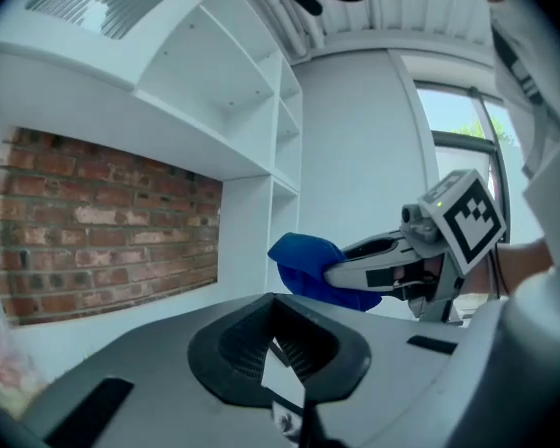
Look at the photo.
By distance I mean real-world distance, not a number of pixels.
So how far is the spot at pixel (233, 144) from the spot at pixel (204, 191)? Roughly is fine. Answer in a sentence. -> The real-world distance between the spot at pixel (233, 144) and the spot at pixel (204, 191) is approximately 35 cm.
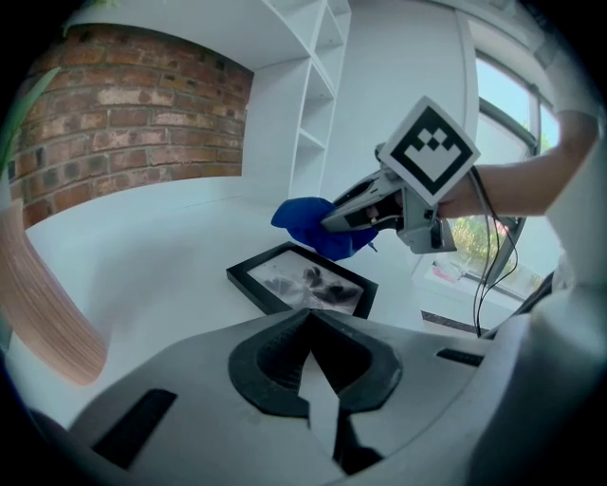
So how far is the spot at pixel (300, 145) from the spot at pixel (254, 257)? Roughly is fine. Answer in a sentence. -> The real-world distance between the spot at pixel (300, 145) and the spot at pixel (254, 257) is approximately 60 cm.
